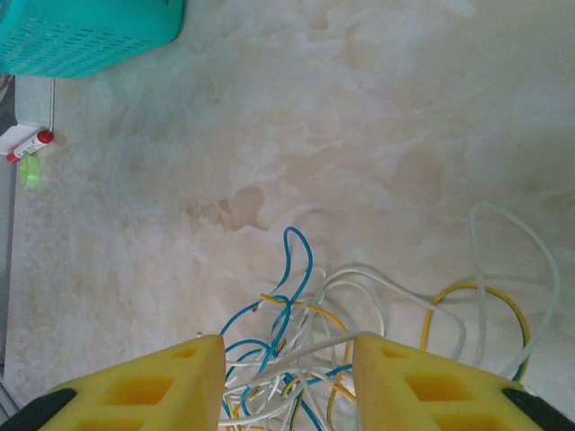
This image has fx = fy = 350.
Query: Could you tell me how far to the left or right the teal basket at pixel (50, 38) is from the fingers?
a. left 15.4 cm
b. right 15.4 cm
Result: a.
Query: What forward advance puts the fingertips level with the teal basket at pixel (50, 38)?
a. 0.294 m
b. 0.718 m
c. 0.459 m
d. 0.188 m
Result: d.
